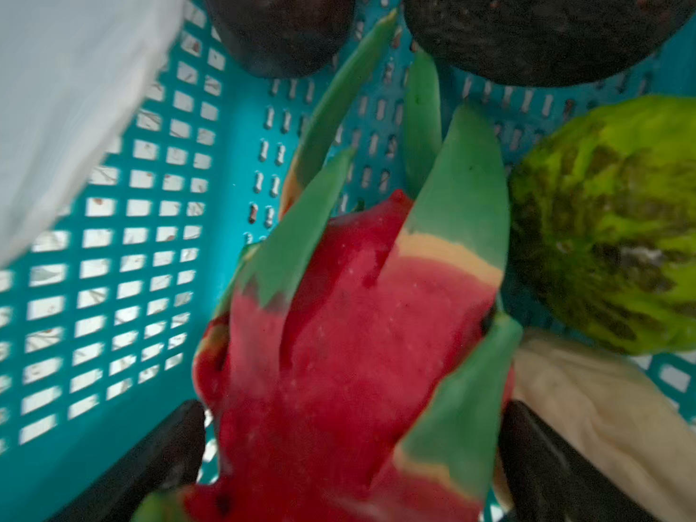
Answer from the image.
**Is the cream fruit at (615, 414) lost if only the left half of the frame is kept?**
yes

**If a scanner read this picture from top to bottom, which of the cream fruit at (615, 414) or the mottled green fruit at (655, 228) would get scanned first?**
the mottled green fruit

